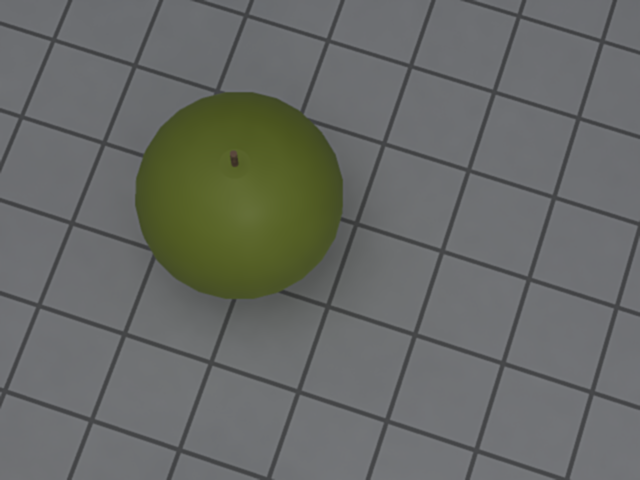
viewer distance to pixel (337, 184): 568 mm.
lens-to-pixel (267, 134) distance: 552 mm.
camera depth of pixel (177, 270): 564 mm.
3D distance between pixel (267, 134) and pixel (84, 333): 113 mm.
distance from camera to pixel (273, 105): 565 mm.
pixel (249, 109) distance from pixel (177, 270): 63 mm.
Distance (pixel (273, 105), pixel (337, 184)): 36 mm.
